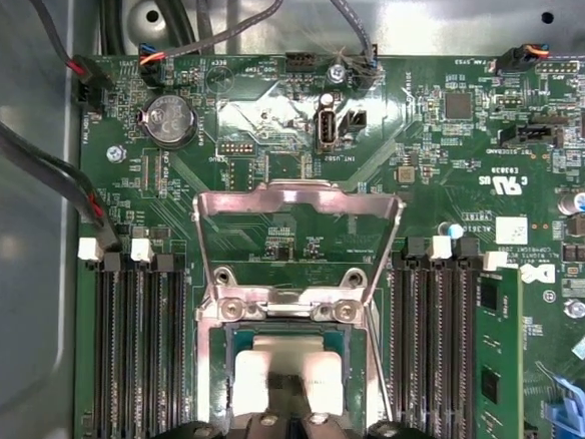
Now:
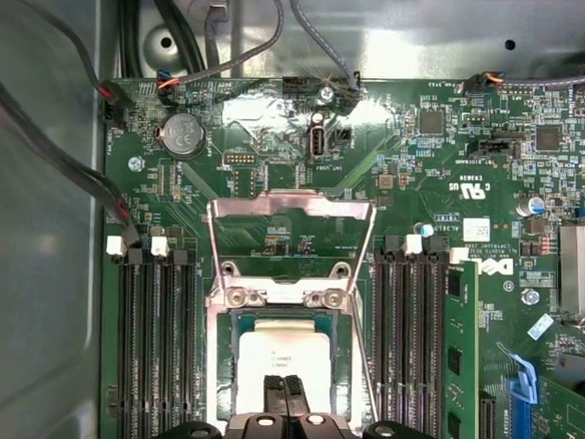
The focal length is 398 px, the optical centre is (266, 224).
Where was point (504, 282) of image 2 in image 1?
[544, 291]
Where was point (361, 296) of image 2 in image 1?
[377, 308]
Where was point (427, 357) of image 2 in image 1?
[455, 379]
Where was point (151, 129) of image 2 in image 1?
[134, 114]
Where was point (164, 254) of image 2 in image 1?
[147, 259]
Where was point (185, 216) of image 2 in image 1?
[173, 215]
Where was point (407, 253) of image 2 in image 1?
[433, 257]
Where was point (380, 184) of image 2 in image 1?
[399, 178]
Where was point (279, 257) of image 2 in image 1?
[282, 262]
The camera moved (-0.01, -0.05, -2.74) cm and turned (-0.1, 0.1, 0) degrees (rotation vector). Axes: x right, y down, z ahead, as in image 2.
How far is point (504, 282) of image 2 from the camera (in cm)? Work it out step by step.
In image 1: (544, 291)
Lens distortion: small
Corrected for the turn = (544, 291) rotated by (0.1, -0.1, 0) degrees = (543, 290)
Disparity in x = 543 - 504 = 39 px
Pixels from centre = 543 - 266 = 277 px
Depth = (focal length · move right - pixels from centre · move ahead) / disparity = (398 · (-0.01) - 277 · (-2.74)) / 39 = (-3.98 - (-758.98)) / 39 = 755 / 39 = 19.4 cm
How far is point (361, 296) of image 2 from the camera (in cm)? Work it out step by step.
In image 1: (377, 308)
Lens distortion: small
Corrected for the turn = (377, 308) rotated by (0.1, -0.1, 0) degrees = (376, 307)
Disparity in x = 376 - 361 = 15 px
Pixels from centre = 376 - 266 = 110 px
Depth = (focal length · move right - pixels from centre · move ahead) / disparity = (398 · (-0.01) - 110 · (-2.74)) / 15 = (-3.98 - (-301.4)) / 15 = 297.42 / 15 = 19.8 cm
